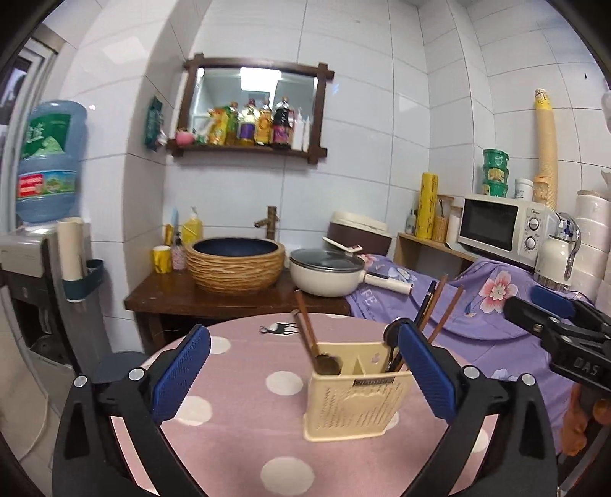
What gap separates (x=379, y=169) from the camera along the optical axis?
1.19 metres

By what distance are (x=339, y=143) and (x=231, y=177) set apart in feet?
1.87

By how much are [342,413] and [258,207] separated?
3.238 ft

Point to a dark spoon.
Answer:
[393, 333]

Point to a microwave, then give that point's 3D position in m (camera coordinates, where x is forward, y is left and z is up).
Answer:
[500,226], at (0.715, -0.811, 0.129)

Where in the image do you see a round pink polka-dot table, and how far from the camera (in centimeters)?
[237,421], 30.2 centimeters

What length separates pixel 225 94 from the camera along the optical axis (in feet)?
3.00

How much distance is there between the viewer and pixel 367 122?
3.618ft

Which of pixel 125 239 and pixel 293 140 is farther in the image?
pixel 293 140

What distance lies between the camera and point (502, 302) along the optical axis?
0.58 metres

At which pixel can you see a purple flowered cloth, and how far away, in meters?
(489, 306), 0.627 meters

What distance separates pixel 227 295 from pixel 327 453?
60.2 centimetres

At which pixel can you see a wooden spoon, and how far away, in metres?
(327,363), 0.261 metres

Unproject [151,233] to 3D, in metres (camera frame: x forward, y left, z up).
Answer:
(0.861, 0.668, 0.104)

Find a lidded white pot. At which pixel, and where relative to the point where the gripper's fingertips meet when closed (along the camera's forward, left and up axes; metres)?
(327,273), offset (0.633, -0.072, -0.020)

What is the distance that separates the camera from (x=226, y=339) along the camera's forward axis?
0.53 metres

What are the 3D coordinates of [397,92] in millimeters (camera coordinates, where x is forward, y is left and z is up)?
(1084, -558, 997)

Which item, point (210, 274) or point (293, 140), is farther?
point (293, 140)

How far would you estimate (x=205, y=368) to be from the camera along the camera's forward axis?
16.20 inches

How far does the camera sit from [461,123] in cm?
93.4

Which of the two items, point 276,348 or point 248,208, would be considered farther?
point 248,208

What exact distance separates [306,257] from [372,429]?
0.64 m

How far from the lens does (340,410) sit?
0.26 metres
